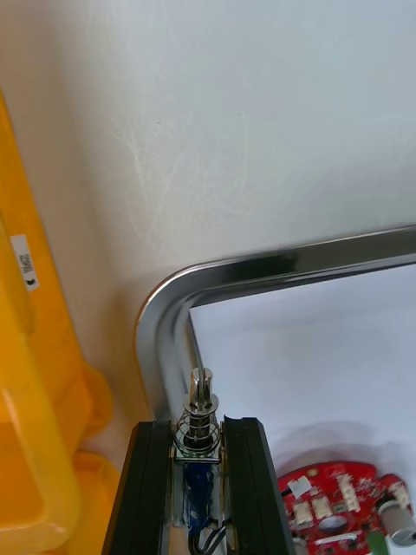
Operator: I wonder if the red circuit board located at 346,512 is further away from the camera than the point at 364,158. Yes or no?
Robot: yes
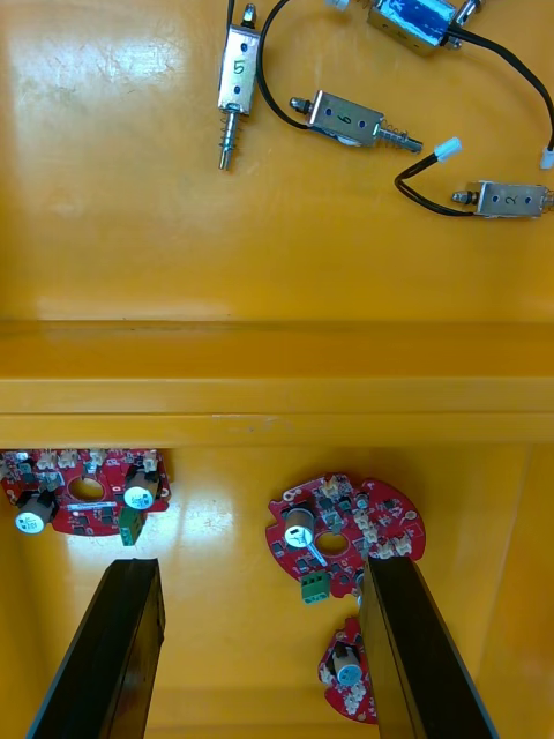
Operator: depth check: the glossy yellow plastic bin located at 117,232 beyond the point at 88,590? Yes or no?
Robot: no
